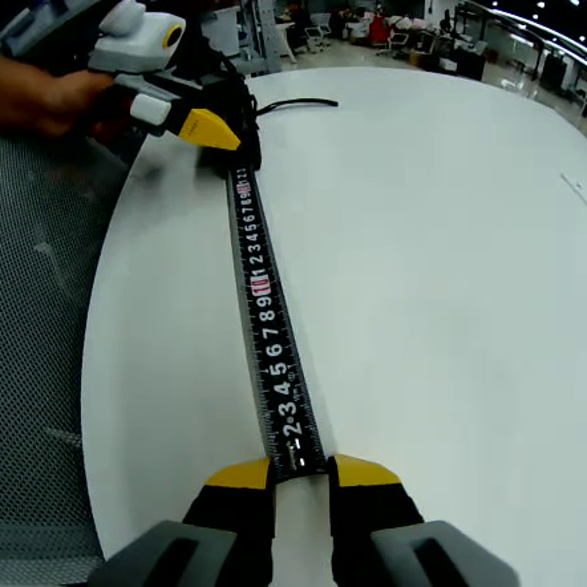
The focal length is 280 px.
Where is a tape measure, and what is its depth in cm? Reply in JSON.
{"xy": [287, 419], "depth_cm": 12.2}
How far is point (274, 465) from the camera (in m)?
0.106
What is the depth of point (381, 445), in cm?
13.0
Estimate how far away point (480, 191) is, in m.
0.205
